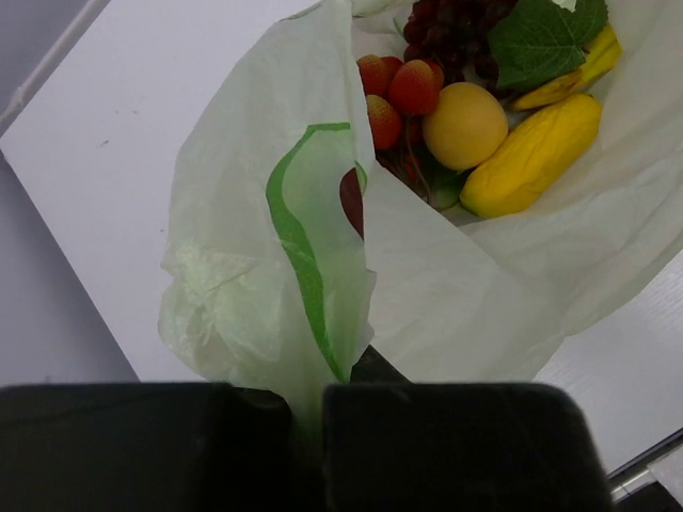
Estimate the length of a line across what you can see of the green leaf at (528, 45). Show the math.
True size ≈ 6.4 cm
Edge pixels: (489, 45), (586, 45)
Size in pixels = 586 - 489 = 97 px
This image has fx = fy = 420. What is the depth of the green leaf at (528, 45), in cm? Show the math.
Distance = focal length × true size / size in pixels = 420 × 6.4 / 97 = 27.7 cm
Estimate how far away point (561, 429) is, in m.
0.031
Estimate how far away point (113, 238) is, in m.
0.472
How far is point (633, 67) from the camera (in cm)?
30.9
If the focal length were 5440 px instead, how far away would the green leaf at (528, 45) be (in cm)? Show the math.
Distance = focal length × true size / size in pixels = 5440 × 6.4 / 97 = 358.9 cm
